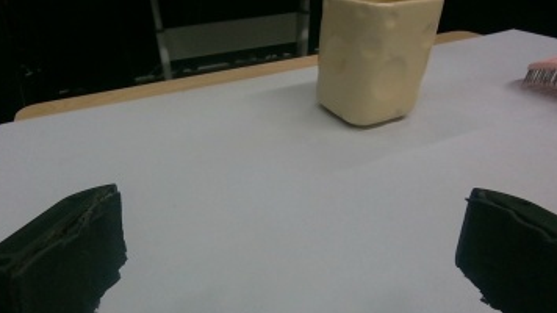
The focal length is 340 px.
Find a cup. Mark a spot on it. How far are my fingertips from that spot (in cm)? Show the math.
Where the fingertips would meet: pixel (287, 209), depth ≈ 11.4 cm
Cup: pixel (379, 32), depth ≈ 27.2 cm
Forward = object depth - fingertip depth = 27.2 - 11.4 = 15.8 cm
Right of the fingertips ≈ 8.8 cm
Down from the fingertips ≈ -13.2 cm
Straight-line distance = √(forward² + right² + down²) = √(15.8² + 8.8² + (-13.2)²) = 22.4 cm
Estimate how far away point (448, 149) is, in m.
0.301
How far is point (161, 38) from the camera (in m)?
1.561
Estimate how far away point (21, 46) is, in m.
1.480
